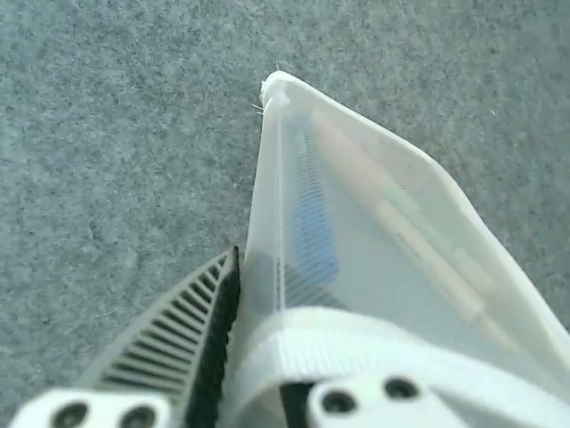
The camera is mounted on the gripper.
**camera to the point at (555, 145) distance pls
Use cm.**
Estimated at 29.1 cm.

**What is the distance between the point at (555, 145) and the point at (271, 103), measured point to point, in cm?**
My estimate is 21.3 cm.

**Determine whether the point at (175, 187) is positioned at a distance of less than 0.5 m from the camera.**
Yes.

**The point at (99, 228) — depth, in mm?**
About 221 mm from the camera.

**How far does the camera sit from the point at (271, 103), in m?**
Depth: 0.229 m.

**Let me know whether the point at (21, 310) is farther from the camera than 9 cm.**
Yes.

